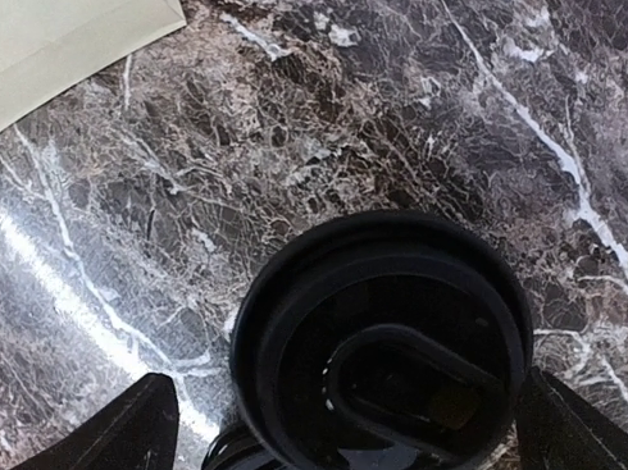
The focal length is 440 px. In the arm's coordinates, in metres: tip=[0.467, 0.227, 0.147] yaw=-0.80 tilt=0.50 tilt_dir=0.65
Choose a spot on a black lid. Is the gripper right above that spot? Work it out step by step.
Black lid: pixel (383, 346)
Going straight down, the gripper lands at: (345, 388)
Gap right in the picture ≈ 0.010 m
Gap up in the picture ≈ 0.011 m
Picture right, in the arm's axes = (cos(yaw), sin(yaw)) = (cos(-0.80), sin(-0.80)) = (0.697, -0.717)
Picture up, in the arm's axes = (-sin(yaw), cos(yaw)) = (0.717, 0.697)
Move = gap right × picture right + gap up × picture up = 0.010 × (0.697, -0.717) + 0.011 × (0.717, 0.697) = (0.015, 0.000) m
Goal = tip + move = (0.467, 0.227) + (0.015, 0.000) = (0.482, 0.227) m
Distance to move = √(0.015² + 0.000²) = 0.015 m
Lined up (within 0.02 m)? 0.015 < 0.02, so yes
